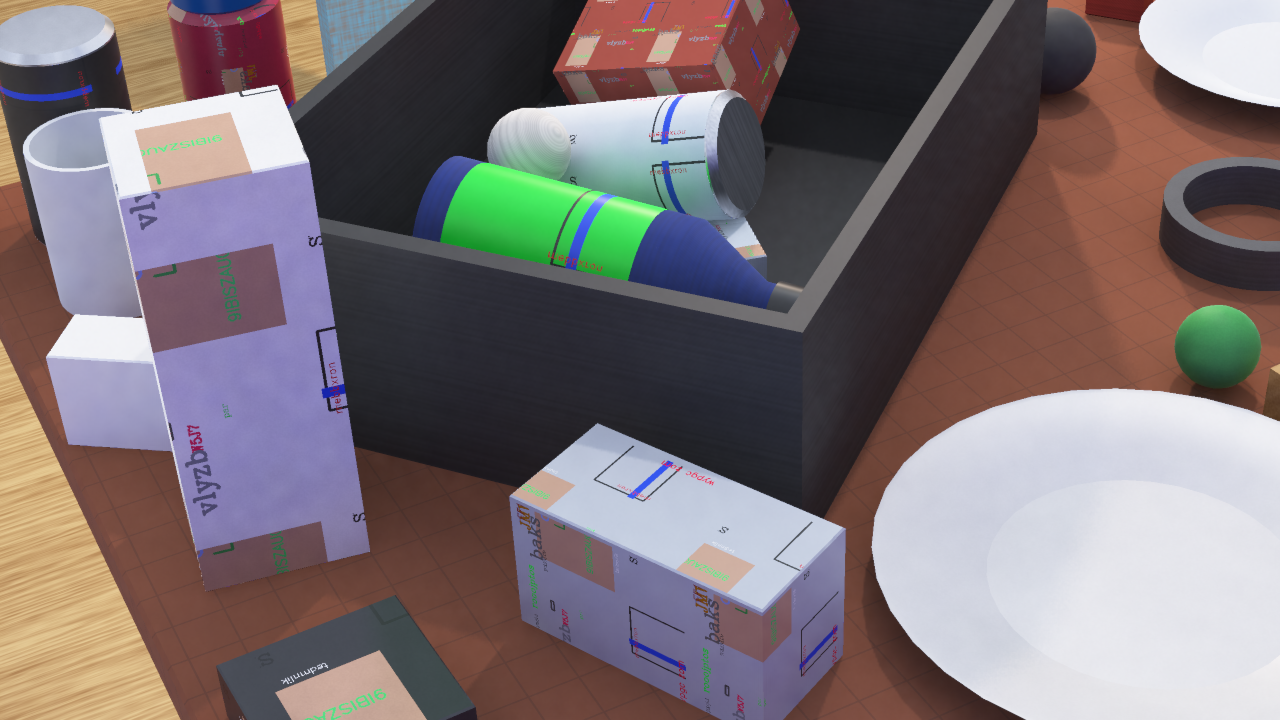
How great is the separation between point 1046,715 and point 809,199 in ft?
1.374

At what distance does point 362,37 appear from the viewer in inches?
112.87

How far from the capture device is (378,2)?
2851 mm

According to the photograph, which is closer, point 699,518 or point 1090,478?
point 699,518

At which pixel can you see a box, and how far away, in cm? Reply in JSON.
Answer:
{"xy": [677, 49], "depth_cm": 108.7}

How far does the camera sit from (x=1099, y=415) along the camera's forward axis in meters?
0.939

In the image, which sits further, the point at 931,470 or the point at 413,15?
the point at 413,15

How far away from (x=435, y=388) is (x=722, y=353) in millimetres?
151

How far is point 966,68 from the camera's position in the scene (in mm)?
998

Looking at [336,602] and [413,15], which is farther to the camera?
[413,15]

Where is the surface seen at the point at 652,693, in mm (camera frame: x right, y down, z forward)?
(5, 135, 826)

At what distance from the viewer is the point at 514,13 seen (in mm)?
1178

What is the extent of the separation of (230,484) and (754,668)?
0.240 meters

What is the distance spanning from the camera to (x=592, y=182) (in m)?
1.048

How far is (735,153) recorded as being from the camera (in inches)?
40.77

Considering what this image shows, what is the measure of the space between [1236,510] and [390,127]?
47.0 cm

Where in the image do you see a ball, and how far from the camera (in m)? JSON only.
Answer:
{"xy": [530, 143], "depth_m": 1.017}

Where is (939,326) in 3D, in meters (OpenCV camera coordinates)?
(0.151, -0.017, 1.029)

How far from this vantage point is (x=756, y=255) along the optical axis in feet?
3.352
